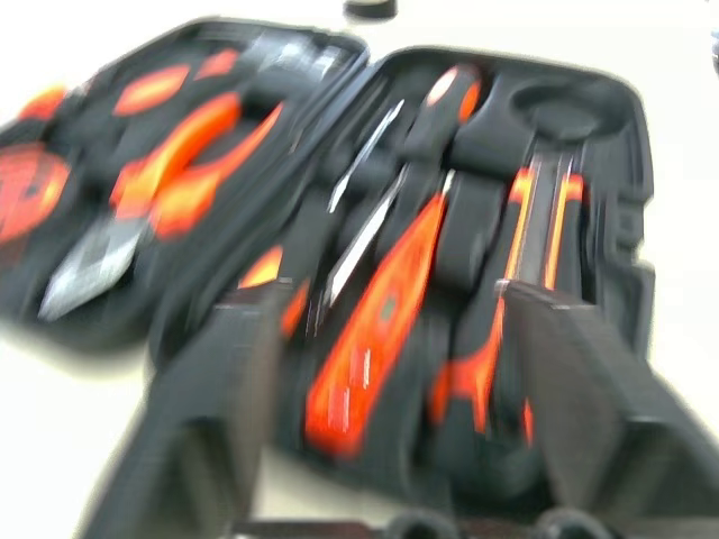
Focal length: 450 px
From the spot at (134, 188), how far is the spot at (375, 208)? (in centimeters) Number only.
10.1
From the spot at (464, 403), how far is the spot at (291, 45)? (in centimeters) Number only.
23.0
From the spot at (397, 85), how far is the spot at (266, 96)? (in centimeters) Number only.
7.2
